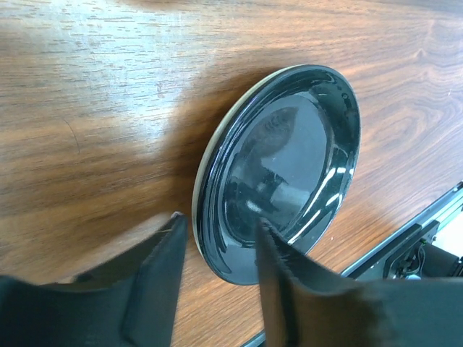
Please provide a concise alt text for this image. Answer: A glossy black plate rests on a wood-grain table beneath blurred dark gripper fingers.
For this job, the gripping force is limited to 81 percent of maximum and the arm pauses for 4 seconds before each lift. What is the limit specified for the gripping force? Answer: 81 percent of maximum
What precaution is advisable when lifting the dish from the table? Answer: Grip it gently but securely by the rim, as its smooth surface may be slippery.
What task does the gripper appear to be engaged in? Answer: The gripper appears to be positioned near a plate on the table, possibly to pick it up or having just set it down.
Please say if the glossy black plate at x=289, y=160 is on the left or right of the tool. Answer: Right.
